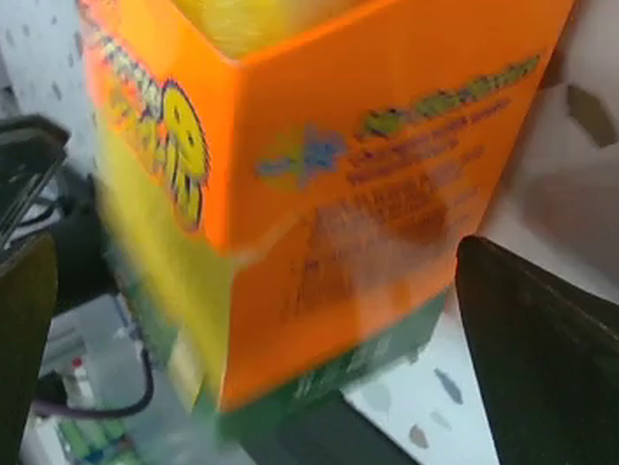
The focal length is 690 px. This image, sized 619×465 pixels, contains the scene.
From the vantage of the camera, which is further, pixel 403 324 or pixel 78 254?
pixel 78 254

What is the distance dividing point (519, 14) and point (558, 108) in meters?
0.037

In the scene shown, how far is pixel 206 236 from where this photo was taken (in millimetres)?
124

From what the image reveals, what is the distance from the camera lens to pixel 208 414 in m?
0.164

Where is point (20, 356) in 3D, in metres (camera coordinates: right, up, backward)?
(-0.053, -0.023, -0.125)

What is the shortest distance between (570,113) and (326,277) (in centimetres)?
5.8

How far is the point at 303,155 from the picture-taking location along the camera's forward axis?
0.360 feet

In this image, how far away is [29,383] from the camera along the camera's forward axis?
130 millimetres

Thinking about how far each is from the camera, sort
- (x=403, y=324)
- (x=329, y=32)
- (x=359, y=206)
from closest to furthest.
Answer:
(x=329, y=32) < (x=359, y=206) < (x=403, y=324)

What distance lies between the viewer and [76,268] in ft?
1.481

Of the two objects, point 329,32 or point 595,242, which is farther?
point 595,242

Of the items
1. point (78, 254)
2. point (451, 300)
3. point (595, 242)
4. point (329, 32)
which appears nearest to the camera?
point (329, 32)

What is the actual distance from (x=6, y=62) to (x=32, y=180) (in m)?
0.475

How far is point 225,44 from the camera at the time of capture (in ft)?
0.321

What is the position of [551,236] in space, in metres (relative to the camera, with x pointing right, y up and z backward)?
(0.053, -0.001, -0.157)

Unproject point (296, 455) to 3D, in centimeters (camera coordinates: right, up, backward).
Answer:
(-0.7, -10.6, -34.4)

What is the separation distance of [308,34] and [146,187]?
0.204ft

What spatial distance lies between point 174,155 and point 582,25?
7.9 cm

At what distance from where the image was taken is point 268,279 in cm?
12.9

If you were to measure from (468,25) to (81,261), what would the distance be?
39.4 centimetres

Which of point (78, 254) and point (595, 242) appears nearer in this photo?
point (595, 242)

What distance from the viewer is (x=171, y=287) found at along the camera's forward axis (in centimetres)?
15.4

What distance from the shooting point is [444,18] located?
0.333ft
